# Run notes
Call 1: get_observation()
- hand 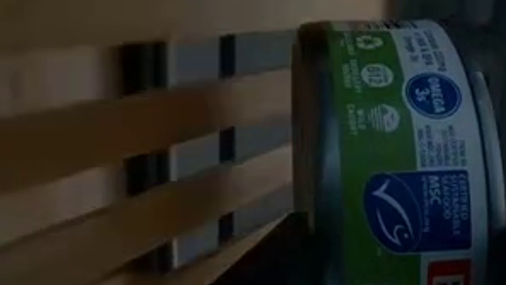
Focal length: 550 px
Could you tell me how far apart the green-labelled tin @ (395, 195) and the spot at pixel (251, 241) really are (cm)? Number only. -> 10.8
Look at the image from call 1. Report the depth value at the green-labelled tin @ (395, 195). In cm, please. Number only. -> 8.9
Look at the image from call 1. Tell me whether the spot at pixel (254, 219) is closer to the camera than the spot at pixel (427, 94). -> No.
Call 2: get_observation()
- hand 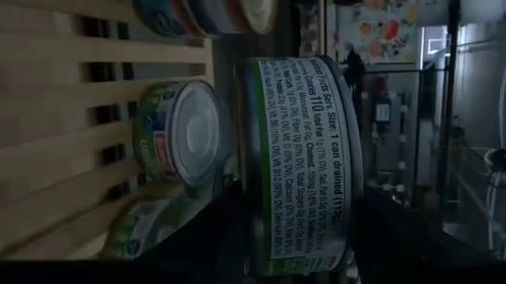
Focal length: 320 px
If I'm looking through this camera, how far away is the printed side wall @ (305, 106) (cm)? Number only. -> 9.1
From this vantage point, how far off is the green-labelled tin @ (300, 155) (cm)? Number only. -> 8.6
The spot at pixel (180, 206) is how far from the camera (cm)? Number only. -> 21.9
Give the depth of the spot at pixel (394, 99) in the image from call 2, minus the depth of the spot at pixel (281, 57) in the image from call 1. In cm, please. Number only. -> 383.6
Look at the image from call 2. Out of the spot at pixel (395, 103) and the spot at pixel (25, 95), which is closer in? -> spot at pixel (25, 95)
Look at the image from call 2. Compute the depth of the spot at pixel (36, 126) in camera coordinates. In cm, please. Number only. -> 16.9
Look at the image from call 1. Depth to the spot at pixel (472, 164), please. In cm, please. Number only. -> 8.9
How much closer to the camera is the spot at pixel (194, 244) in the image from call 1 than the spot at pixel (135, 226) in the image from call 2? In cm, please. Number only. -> 3.6
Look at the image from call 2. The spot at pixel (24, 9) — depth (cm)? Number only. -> 16.1
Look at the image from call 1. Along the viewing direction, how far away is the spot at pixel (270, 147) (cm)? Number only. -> 19.0
